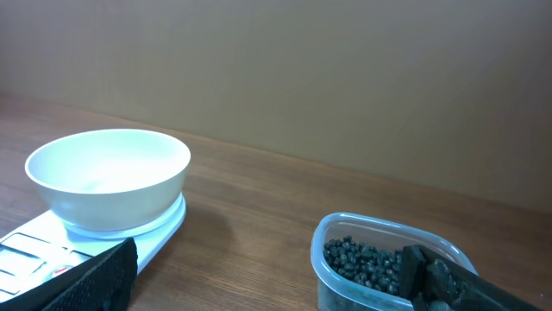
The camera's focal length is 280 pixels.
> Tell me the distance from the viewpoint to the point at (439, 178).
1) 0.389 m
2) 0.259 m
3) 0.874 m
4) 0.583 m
4
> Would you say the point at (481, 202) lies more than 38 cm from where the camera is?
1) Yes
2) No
1
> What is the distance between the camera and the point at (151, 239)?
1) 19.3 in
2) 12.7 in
2
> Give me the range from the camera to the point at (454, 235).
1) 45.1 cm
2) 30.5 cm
1
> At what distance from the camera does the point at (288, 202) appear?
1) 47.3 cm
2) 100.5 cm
1
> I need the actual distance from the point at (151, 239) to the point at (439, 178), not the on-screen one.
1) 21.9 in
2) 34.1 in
1
